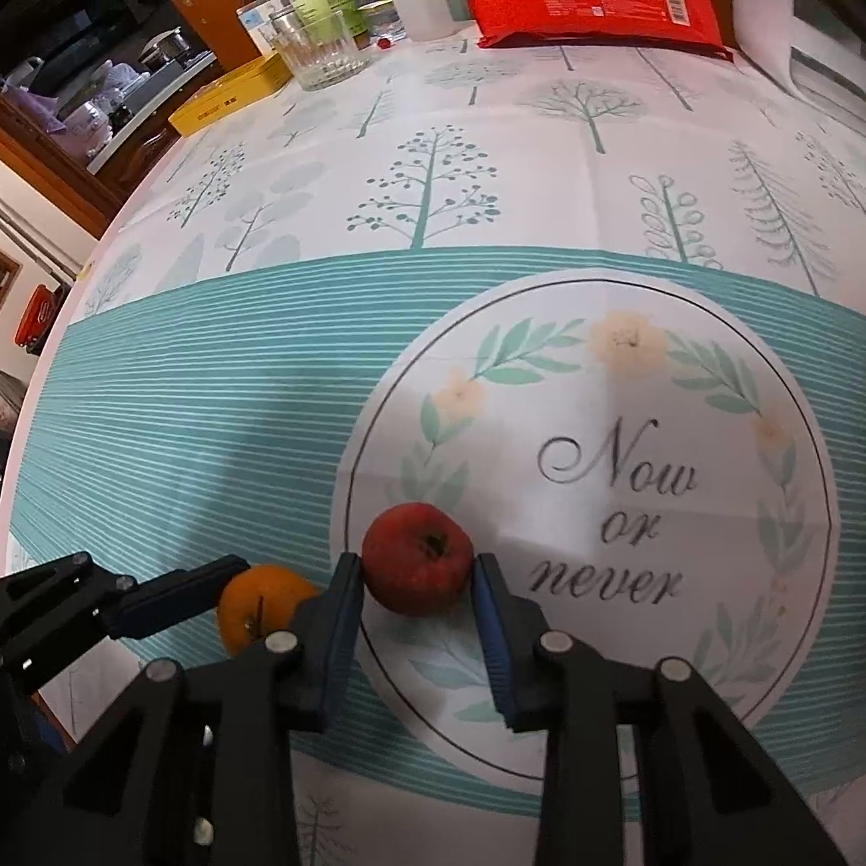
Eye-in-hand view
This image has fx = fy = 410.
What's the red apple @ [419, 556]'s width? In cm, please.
I'd estimate 3.2cm.
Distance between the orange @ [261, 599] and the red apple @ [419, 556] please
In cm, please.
Just about 5.4cm.
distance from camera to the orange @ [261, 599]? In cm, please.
Estimated at 11.8cm.
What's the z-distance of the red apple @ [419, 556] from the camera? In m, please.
The camera is 0.108m from the red apple @ [419, 556].
